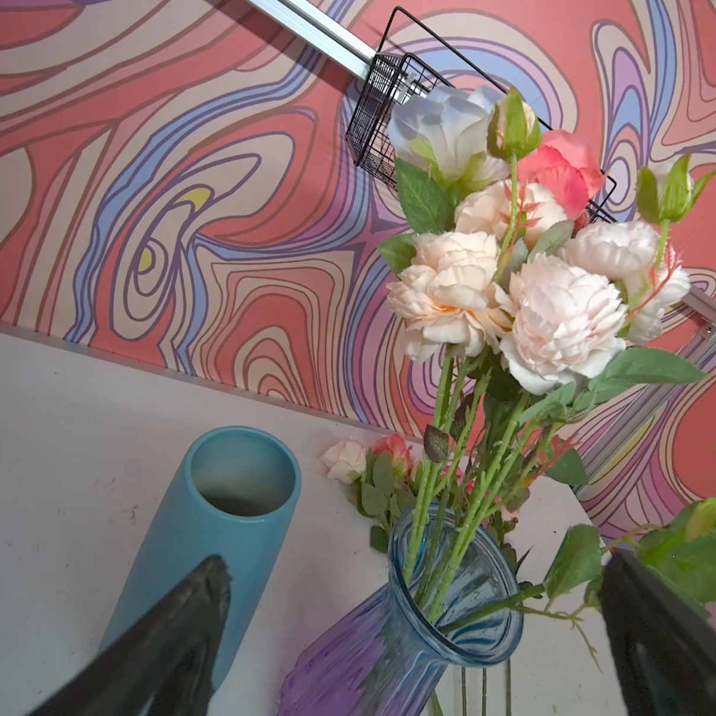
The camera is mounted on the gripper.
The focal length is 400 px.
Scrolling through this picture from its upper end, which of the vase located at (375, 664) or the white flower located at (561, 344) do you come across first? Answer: the white flower
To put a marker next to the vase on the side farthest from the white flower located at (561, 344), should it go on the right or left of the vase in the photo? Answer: left
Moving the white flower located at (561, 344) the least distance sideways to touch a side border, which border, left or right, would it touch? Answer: right
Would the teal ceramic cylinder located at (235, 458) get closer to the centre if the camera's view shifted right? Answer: no
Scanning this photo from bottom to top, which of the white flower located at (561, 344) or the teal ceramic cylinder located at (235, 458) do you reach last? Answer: the white flower
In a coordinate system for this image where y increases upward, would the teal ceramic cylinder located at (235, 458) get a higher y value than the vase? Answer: yes
